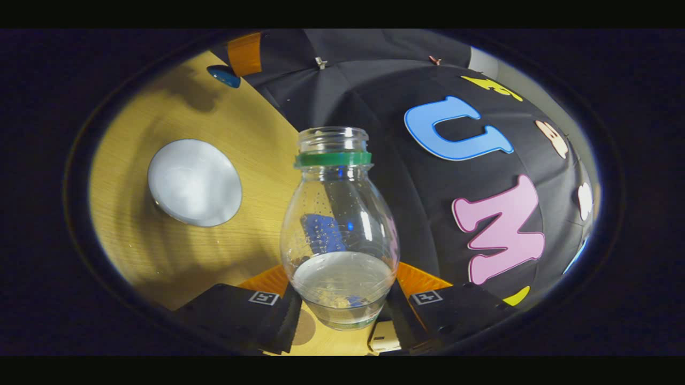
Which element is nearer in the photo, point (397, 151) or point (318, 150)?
point (318, 150)

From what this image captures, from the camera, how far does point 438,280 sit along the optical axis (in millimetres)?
86

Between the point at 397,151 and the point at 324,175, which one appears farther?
the point at 397,151

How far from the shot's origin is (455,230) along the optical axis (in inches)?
13.90

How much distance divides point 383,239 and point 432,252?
393mm

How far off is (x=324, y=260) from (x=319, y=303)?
4.0 cm

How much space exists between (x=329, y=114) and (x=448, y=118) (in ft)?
1.25

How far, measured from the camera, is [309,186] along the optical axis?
7.9 centimetres

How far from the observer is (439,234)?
37.4 cm

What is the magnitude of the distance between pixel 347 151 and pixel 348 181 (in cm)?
1.7

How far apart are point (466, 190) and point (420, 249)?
0.749 ft

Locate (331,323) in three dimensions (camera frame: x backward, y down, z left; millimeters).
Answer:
(-96, 111, 9)

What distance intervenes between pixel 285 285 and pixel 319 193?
0.242 ft

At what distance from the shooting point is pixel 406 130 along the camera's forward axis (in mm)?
394

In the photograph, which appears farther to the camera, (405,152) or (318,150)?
(405,152)

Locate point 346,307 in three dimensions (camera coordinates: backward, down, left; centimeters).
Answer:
(-8.0, 7.1, -0.2)

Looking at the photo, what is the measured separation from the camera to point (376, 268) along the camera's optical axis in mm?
80

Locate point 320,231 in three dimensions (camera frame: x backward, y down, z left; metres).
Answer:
(-0.077, 0.014, 0.011)

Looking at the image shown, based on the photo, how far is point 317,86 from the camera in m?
0.39

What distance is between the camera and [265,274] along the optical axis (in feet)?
0.33

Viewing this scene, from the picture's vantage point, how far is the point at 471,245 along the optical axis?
0.33m
